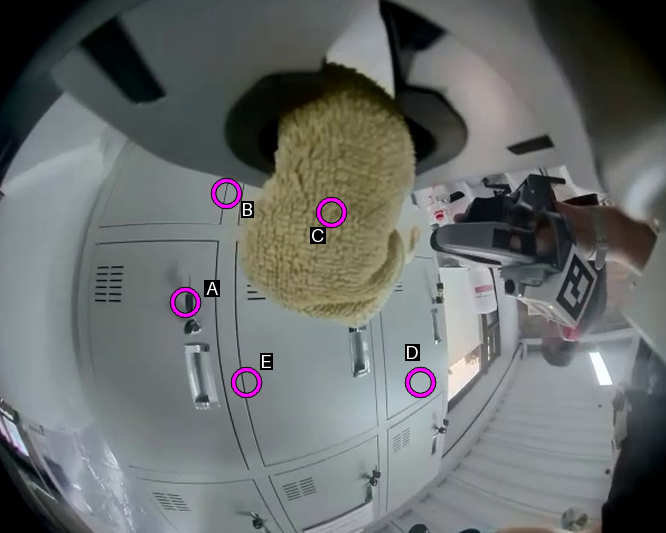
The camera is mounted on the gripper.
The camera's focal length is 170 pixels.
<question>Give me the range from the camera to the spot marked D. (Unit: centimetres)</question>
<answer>Roughly 37.7 cm from the viewpoint.</answer>
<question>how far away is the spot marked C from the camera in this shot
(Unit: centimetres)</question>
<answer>Its depth is about 5.1 cm.</answer>
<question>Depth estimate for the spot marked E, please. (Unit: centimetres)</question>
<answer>Roughly 22.9 cm from the viewpoint.</answer>
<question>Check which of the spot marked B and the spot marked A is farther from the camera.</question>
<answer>The spot marked B is more distant.</answer>
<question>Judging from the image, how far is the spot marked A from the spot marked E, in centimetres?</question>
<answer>I'd say 16.3 cm.</answer>
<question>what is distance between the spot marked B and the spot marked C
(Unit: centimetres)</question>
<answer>My estimate is 33.4 cm.</answer>
